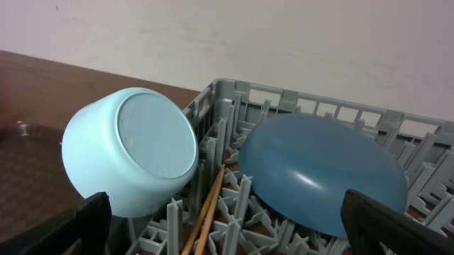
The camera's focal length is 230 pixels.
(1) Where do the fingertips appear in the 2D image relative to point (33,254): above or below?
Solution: above
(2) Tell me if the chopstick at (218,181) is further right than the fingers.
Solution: nope
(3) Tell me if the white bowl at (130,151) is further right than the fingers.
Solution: nope
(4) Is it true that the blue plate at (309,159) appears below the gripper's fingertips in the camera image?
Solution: nope
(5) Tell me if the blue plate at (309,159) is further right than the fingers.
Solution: yep
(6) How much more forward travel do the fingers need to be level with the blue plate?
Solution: approximately 5.2 inches
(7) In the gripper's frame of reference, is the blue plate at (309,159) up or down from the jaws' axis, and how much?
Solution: down: 2.3 inches
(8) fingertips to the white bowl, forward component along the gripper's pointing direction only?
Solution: approximately 2.9 inches
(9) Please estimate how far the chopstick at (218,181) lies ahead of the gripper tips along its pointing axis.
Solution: approximately 7.3 inches
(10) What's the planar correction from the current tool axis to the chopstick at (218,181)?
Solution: left: 0.4 inches, down: 5.1 inches
